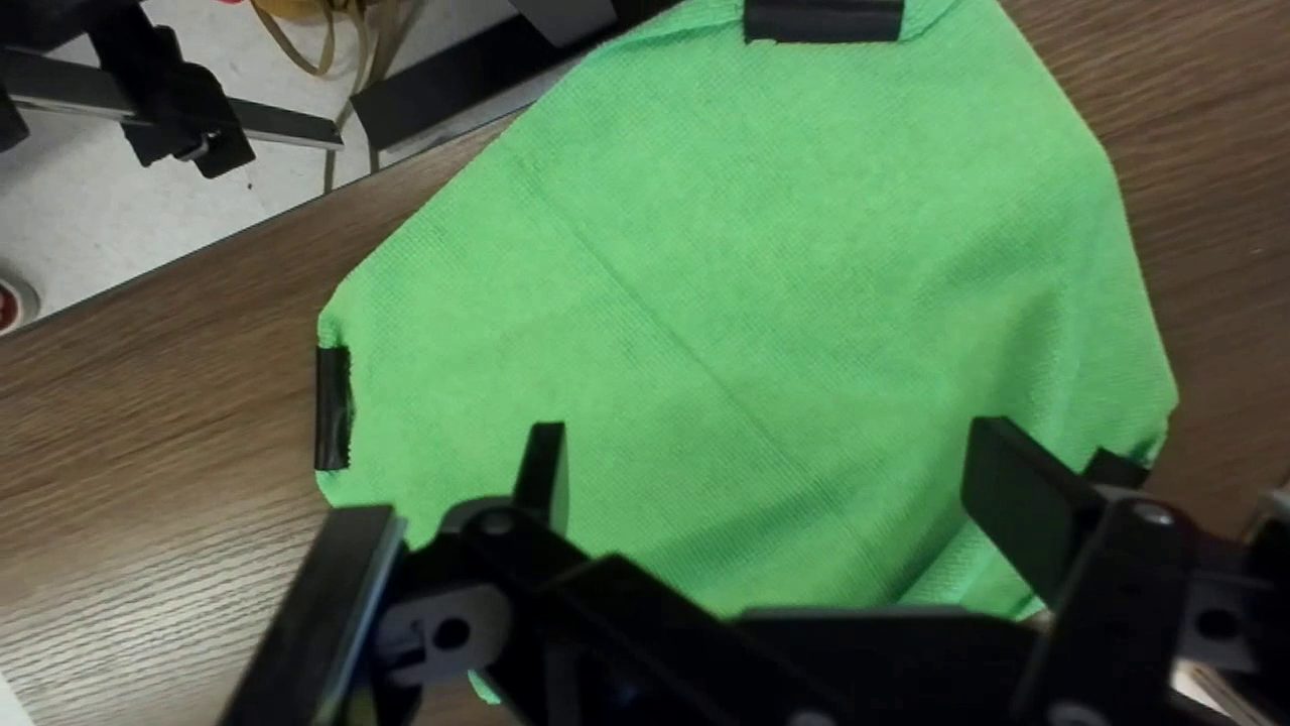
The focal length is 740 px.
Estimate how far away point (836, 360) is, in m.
0.28
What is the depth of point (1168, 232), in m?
0.27
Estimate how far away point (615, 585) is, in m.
0.09
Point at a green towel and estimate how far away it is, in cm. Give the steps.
Position in the image: (772, 260)
Endpoints: (326, 308), (1148, 308)
Size in pixels = 1148 - 326 = 822 px
Real size: about 30.9 cm
Distance = focal length * real size / size in pixels = 740 * 30.9 / 822 = 27.8 cm
